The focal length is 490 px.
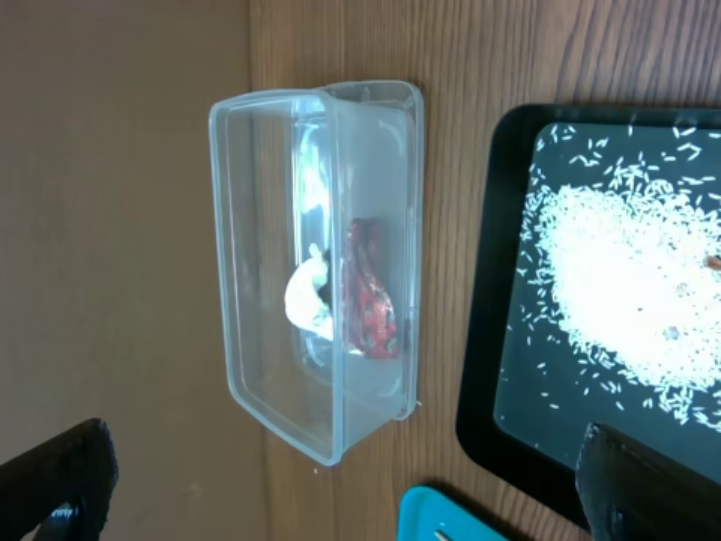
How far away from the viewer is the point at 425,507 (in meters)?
0.497

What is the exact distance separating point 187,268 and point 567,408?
441mm

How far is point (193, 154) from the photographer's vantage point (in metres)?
0.568

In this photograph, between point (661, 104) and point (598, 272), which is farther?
point (598, 272)

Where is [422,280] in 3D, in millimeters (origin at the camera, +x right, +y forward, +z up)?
(57, 451, -9)

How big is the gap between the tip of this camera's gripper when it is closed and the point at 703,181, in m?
0.284

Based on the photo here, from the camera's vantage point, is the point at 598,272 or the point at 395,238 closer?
the point at 598,272

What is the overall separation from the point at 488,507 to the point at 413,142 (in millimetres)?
332

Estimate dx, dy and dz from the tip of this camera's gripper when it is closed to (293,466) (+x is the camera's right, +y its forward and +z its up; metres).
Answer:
(-0.091, 0.588, -0.241)

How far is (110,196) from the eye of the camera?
0.512 metres

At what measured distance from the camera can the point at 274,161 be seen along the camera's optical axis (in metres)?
0.525

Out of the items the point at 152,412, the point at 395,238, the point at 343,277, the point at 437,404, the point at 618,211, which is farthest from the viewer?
the point at 152,412

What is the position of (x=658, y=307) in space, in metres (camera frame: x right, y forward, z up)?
(0.187, 0.310, -0.023)

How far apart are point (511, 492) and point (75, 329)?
1.518 feet

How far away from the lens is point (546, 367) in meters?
0.375

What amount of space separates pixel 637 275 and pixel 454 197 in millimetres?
150

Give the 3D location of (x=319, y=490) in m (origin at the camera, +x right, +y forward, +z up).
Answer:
(-0.055, 0.644, -0.292)

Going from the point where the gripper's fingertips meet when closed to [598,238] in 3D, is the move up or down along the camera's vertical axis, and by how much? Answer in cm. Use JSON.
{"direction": "up", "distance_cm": 5.6}

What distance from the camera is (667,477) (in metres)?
0.072

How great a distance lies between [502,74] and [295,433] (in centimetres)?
35.9

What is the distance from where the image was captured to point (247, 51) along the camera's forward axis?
0.587 meters

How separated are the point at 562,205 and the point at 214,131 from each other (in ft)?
1.061

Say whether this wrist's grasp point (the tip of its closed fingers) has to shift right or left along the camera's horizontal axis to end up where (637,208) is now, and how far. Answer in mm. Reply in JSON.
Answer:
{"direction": "right", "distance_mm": 176}

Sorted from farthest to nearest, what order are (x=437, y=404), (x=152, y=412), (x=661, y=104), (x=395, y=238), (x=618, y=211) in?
(x=152, y=412) > (x=437, y=404) > (x=395, y=238) > (x=618, y=211) > (x=661, y=104)

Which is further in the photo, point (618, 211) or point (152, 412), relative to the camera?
point (152, 412)

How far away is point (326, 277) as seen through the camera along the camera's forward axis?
509 mm

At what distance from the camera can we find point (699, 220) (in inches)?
11.24
